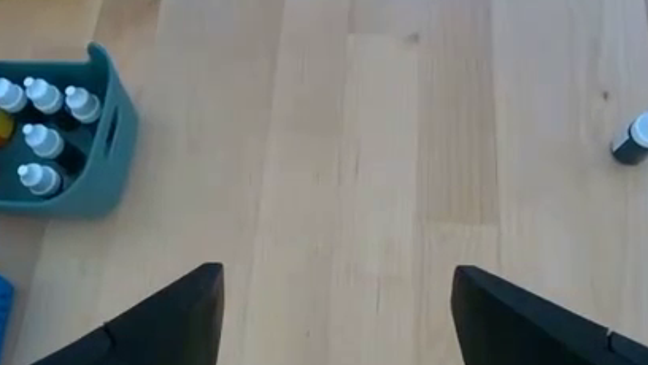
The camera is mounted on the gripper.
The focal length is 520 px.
(1) What's the z-distance of the surface at (70, 42) from the camera? Tell me briefly.
Solution: Somewhere near 371 mm.
(2) Checking: how far is the surface at (159, 192) from my camera right now? Answer in a sentence.
Solution: That's 323 mm.
(3) Please give distance of the surface at (424, 286) from the surface at (159, 192). Tell me briefly.
Solution: Roughly 173 mm in a straight line.
(4) How far does the camera sit from the surface at (424, 286)? Answer in a sentence.
Solution: I'd say 291 mm.
(5) If you stretched a string from the surface at (258, 326) straight to the surface at (70, 42), how long would it be? Tell me briefly.
Solution: Best guess: 253 mm.
